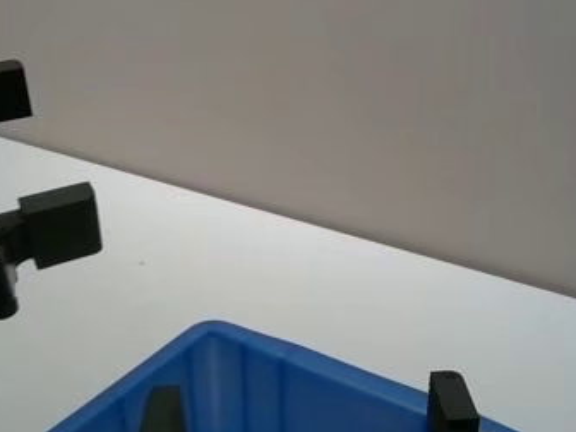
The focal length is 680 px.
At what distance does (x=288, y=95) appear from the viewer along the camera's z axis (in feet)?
1.88

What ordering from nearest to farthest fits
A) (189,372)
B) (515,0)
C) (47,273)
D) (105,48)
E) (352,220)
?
(189,372) → (515,0) → (47,273) → (352,220) → (105,48)

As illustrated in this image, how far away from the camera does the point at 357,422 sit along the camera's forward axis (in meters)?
0.31

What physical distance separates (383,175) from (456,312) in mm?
134

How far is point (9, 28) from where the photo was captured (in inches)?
28.46

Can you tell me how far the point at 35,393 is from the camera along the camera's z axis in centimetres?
40.9

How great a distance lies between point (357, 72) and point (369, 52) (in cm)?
1.9

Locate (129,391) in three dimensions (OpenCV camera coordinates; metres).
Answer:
(-0.069, 0.076, 0.291)

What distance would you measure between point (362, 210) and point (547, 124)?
6.70 inches

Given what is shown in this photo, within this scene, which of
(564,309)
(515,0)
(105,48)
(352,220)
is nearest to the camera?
(515,0)

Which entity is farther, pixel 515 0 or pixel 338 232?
pixel 338 232

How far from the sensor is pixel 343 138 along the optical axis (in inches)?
22.12

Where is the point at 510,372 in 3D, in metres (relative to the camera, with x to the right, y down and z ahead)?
(0.139, 0.099, 0.421)

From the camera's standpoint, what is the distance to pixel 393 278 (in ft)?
1.72

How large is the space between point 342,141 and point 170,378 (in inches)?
11.88

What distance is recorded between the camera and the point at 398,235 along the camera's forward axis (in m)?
0.57

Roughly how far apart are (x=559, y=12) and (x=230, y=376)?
1.028 feet

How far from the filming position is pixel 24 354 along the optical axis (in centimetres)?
44.2

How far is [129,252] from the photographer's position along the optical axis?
1.820 ft

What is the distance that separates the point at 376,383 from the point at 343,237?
284 millimetres

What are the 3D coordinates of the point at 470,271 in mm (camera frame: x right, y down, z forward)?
(144, 44, 531)

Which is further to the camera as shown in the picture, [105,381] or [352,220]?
[352,220]
